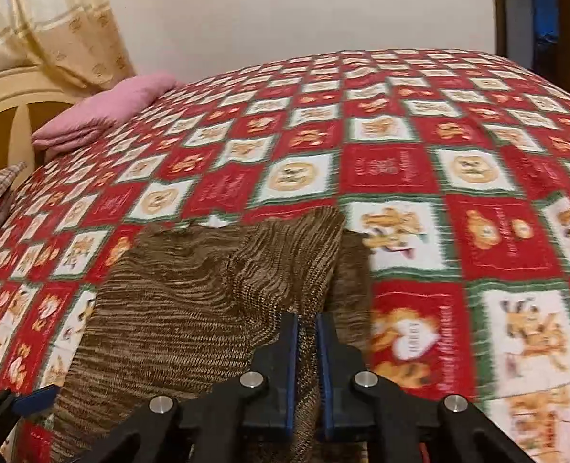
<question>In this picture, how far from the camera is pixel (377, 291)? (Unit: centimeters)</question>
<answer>Maybe 18.1 cm.</answer>
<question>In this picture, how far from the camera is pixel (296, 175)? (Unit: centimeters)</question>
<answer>Maybe 30.8 cm.</answer>
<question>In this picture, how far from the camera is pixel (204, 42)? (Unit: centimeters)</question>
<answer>Maybe 150.4 cm.</answer>
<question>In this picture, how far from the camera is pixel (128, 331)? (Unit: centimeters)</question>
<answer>Maybe 16.0 cm.</answer>
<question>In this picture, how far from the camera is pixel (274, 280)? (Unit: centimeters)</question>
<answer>Maybe 16.6 cm.</answer>
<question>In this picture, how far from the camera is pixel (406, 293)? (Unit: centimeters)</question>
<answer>Maybe 17.3 cm.</answer>
